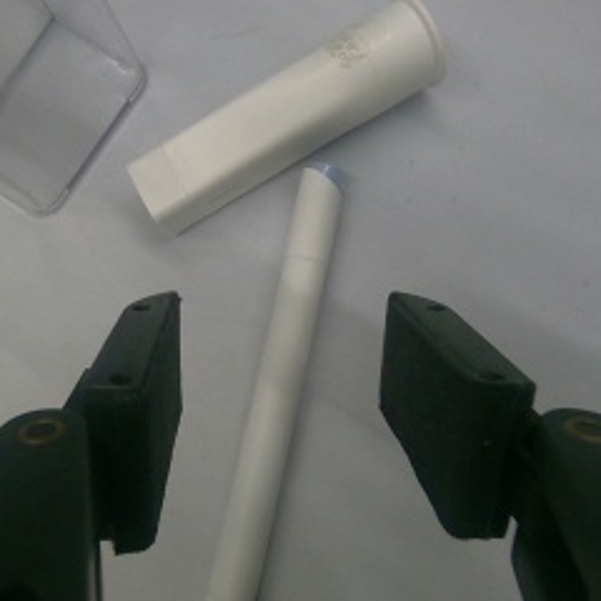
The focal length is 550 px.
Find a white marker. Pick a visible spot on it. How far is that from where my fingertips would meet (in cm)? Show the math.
Where the fingertips would meet: pixel (267, 342), depth ≈ 11.2 cm
White marker: pixel (316, 214), depth ≈ 14.7 cm
Forward = object depth - fingertip depth = 14.7 - 11.2 = 3.5 cm
Right of the fingertips ≈ 1.6 cm
Down from the fingertips ≈ -3.2 cm
Straight-line distance = sqrt(forward^2 + right^2 + down^2) = sqrt(3.5^2 + 1.6^2 + (-3.2)^2) = 5.0 cm
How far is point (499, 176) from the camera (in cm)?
15.2
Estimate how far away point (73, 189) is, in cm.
17.3
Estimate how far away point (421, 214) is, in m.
0.154
